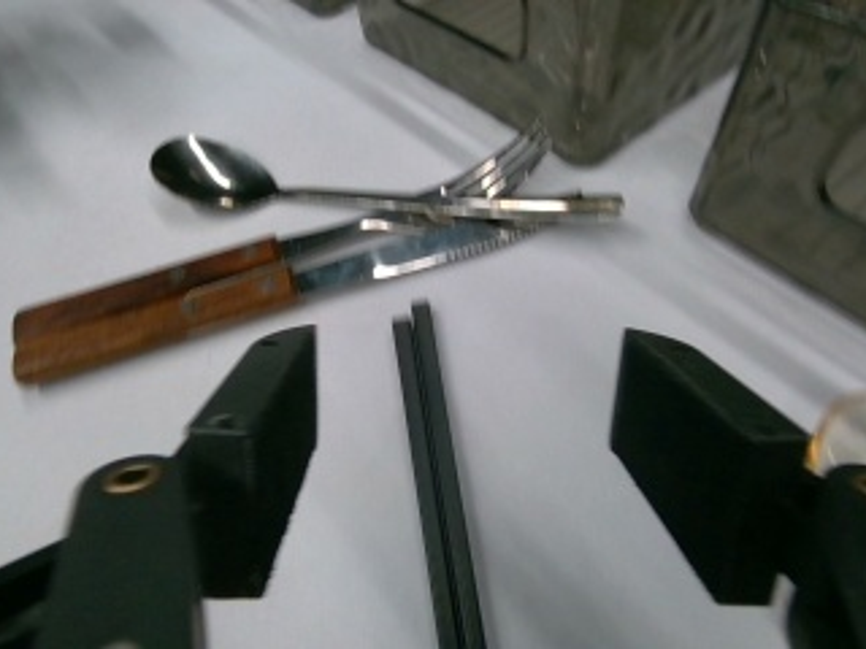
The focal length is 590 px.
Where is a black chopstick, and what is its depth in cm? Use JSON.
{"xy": [415, 333], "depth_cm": 18.9}
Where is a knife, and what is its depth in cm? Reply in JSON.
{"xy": [104, 339], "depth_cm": 19.5}
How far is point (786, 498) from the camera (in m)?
0.069
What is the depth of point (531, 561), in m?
0.149
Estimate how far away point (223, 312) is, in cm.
19.7
